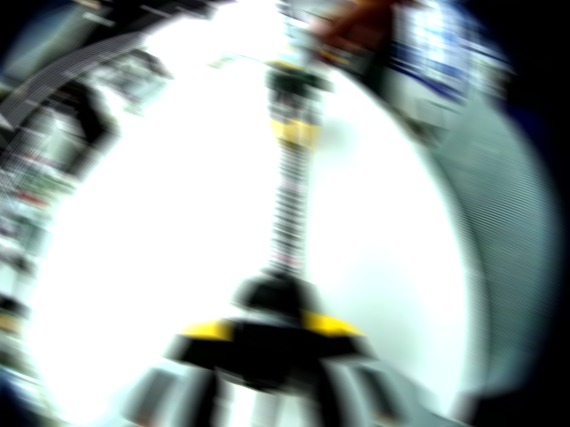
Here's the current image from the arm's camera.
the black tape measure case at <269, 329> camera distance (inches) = 3.3
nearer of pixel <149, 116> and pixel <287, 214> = pixel <287, 214>
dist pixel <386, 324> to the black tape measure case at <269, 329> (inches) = 5.2
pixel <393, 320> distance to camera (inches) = 5.5
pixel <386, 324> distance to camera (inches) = 5.5
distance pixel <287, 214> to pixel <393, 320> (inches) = 6.6
